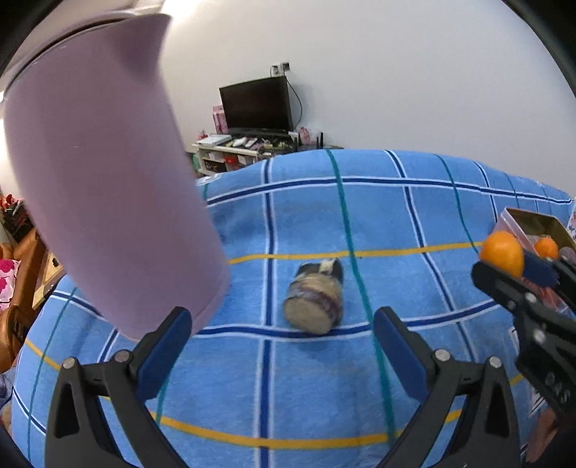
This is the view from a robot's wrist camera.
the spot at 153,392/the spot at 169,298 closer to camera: The spot at 153,392.
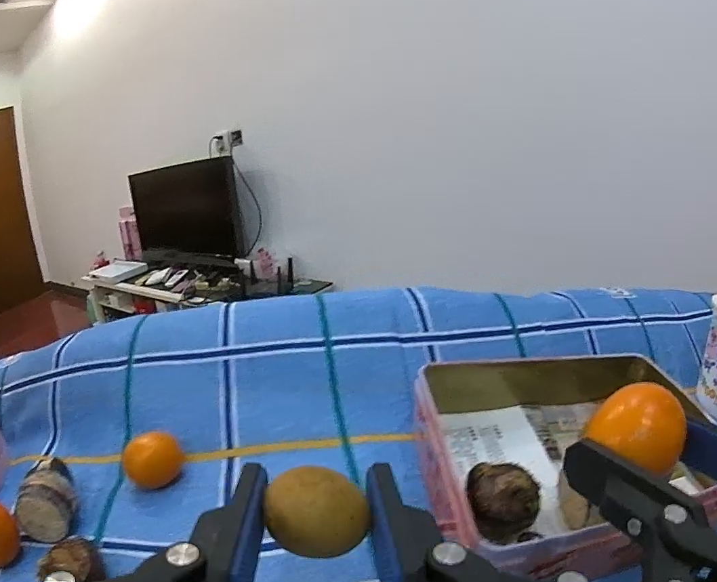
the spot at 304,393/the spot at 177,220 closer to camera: The spot at 304,393.
